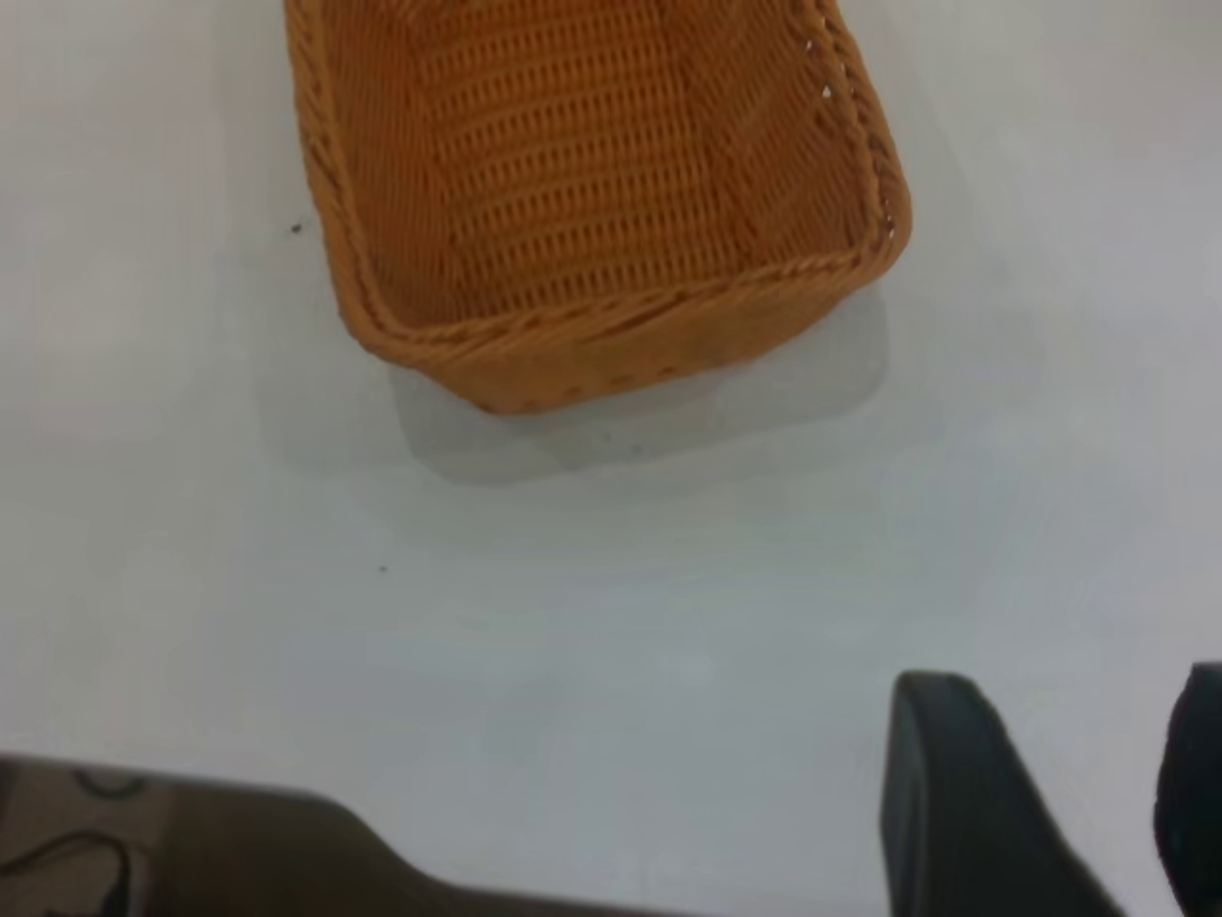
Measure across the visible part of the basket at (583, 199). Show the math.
Real span ≈ 20.5 cm
Edge pixels: (319, 206), (909, 206)
Apparent span = 909 - 319 = 590 px
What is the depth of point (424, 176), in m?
0.500
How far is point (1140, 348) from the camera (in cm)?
47.5
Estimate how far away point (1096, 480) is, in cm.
45.3
